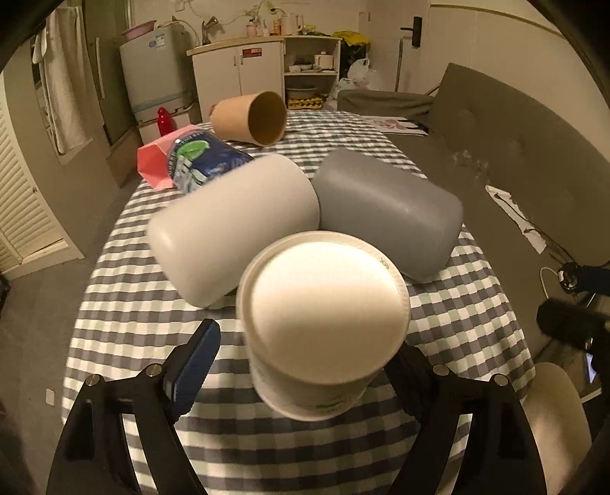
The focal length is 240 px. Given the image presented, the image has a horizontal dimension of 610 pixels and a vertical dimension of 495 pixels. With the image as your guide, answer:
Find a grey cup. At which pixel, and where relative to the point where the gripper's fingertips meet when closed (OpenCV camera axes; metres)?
(389, 217), offset (0.057, -0.061, 0.005)

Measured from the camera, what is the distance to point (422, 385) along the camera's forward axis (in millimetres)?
65

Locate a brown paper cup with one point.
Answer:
(252, 118)

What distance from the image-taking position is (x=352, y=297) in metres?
0.069

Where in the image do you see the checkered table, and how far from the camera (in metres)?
(114,335), 0.134 metres

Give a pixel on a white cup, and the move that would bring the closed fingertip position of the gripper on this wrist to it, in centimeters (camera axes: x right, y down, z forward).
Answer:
(233, 229), offset (-3.5, -5.2, -0.5)

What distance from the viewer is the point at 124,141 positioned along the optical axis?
1.240m

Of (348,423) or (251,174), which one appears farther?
(251,174)

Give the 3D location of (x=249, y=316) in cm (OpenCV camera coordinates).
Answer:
(-1.4, 1.6, 6.5)

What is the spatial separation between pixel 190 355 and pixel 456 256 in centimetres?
21.3

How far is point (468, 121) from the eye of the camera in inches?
27.31

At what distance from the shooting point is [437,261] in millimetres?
129

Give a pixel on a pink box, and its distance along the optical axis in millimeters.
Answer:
[153, 164], 237 millimeters

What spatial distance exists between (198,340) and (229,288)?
5.3 cm

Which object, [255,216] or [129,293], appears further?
[129,293]

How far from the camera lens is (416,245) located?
130 mm

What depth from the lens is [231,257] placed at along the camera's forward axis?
12.8cm

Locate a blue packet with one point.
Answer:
[206, 160]

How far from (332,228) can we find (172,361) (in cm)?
12.9

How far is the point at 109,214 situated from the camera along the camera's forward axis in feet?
3.471

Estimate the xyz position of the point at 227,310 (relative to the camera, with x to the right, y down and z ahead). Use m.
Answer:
(-0.047, 0.034, 0.152)

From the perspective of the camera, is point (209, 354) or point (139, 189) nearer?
point (209, 354)

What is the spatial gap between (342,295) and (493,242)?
26.22 inches
